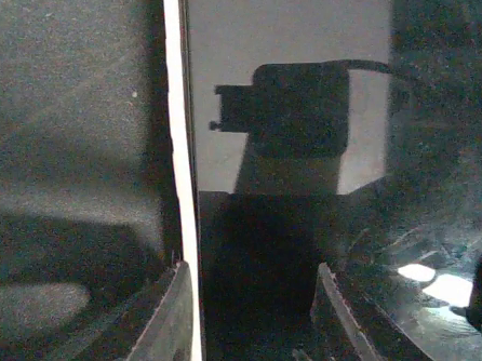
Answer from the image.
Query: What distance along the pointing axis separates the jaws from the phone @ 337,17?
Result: Close to 0.9 in.
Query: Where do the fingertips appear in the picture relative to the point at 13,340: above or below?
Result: The fingertips appear above the point at 13,340 in the picture.
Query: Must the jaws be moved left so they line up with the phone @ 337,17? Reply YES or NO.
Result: NO
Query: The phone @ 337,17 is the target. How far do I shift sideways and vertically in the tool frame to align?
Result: It's 0.7 in right and 2.2 in up in the gripper's frame.
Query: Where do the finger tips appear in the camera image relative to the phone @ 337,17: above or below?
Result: In the camera image, the finger tips are below the phone @ 337,17.
